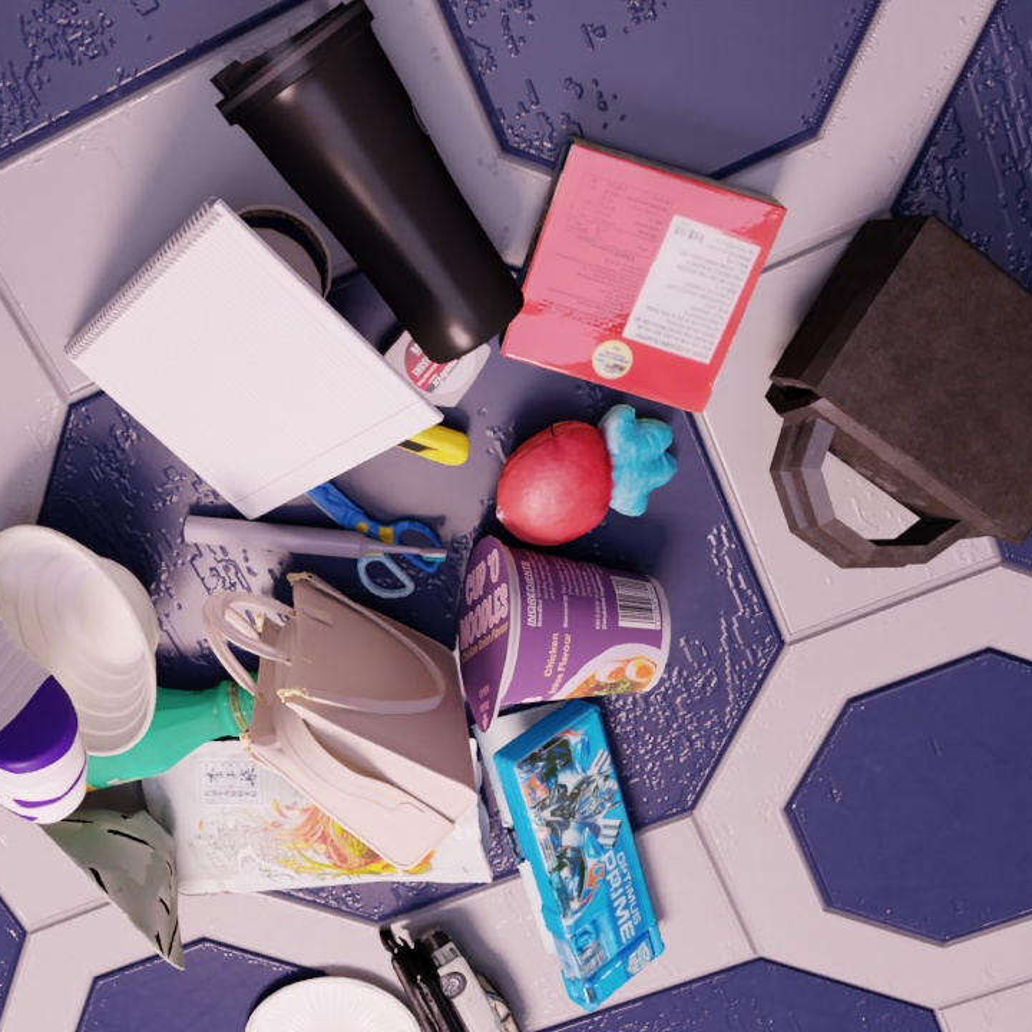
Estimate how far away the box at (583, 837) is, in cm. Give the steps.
Opposite edges: (541, 717), (618, 989)
Actual size ≈ 22.3 cm
Size in pixels = √((618 - 541)² + (989 - 717)²) = 283 px
Focal length ≈ 1320 px
Depth = focal length × actual size / size in pixels = 1320 × 22.3 / 283 = 104.0 cm
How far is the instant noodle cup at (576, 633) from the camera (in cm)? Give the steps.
Opposite edges: (456, 635), (670, 635)
Actual size ≈ 14.9 cm
Size in pixels = 670 - 456 = 214 px
Depth = focal length × actual size / size in pixels = 1320 × 14.9 / 214 = 91.9 cm
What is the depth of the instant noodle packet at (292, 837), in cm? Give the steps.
Opposite edges: (151, 813), (480, 800)
Actual size ≈ 25.8 cm
Size in pixels = √((480 - 151)² + (813 - 800)²) = 329 px
Depth = focal length × actual size / size in pixels = 1320 × 25.8 / 329 = 103.5 cm
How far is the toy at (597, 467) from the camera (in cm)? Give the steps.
Opposite edges: (495, 508), (672, 440)
Actual size ≈ 13.0 cm
Size in pixels = √((672 - 495)² + (508 - 440)²) = 190 px
Depth = focal length × actual size / size in pixels = 1320 × 13.0 / 190 = 90.3 cm
